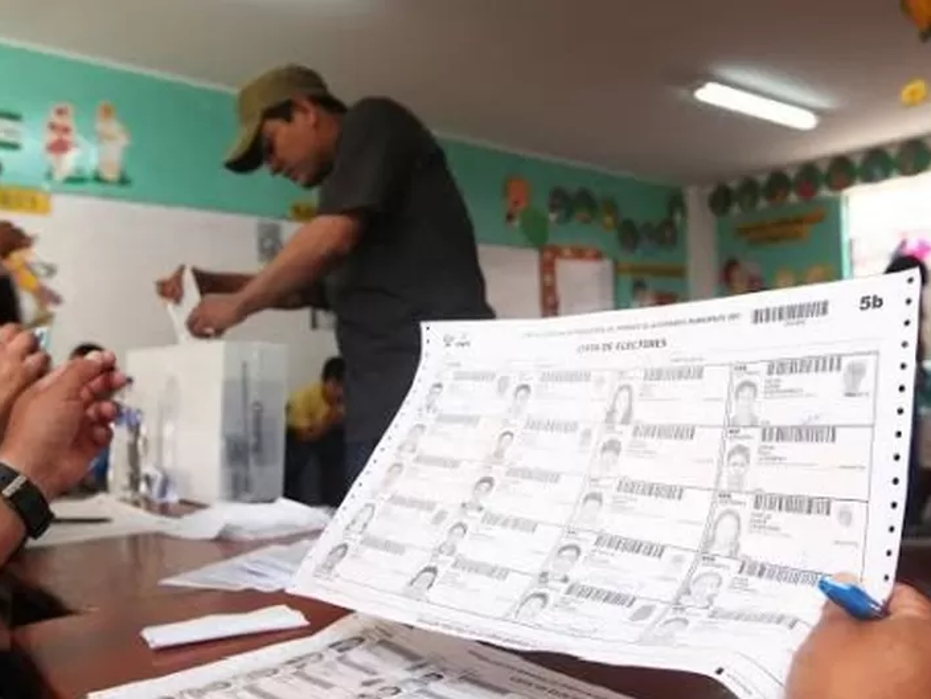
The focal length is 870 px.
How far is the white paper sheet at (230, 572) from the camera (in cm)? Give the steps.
Edges: (160, 582), (304, 558)
Actual span ≈ 15.0 cm
Span in pixels = √((304 - 160)² + (582 - 558)²) = 146 px
Depth = focal length × actual span / span in pixels = 870 × 15.0 / 146 = 89.4 cm
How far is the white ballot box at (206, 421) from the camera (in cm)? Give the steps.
Edges: (124, 394), (289, 394)
Actual span ≈ 30.4 cm
Span in pixels = 289 - 124 = 165 px
Depth = focal length × actual span / span in pixels = 870 × 30.4 / 165 = 160.3 cm
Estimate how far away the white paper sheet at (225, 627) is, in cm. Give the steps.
Edges: (142, 639), (304, 614)
Actual span ≈ 12.5 cm
Span in pixels = √((304 - 142)² + (639 - 614)²) = 164 px
Depth = focal length × actual span / span in pixels = 870 × 12.5 / 164 = 66.3 cm
